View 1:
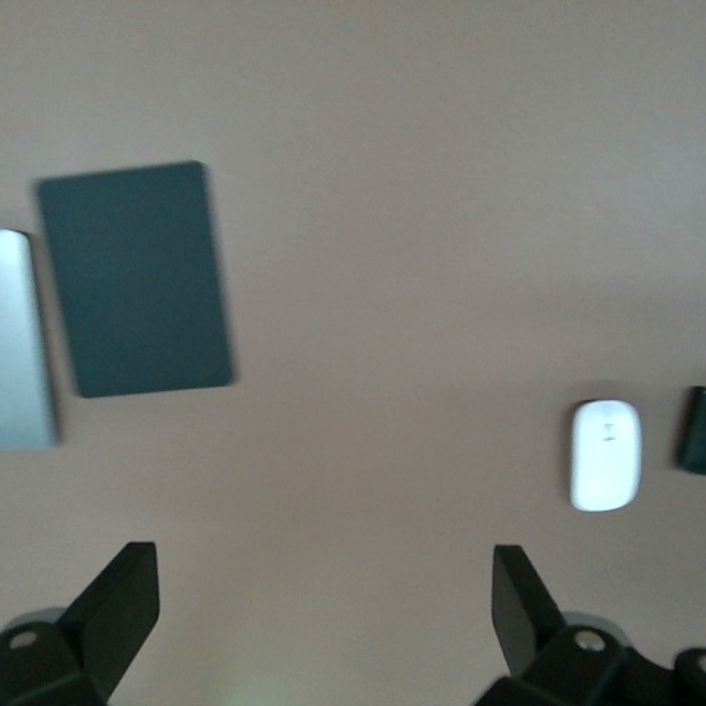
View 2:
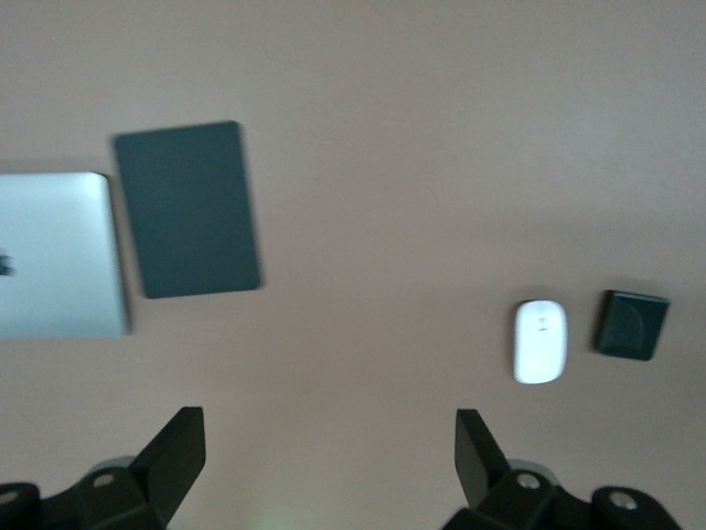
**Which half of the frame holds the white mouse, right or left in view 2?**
right

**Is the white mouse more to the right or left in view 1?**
right

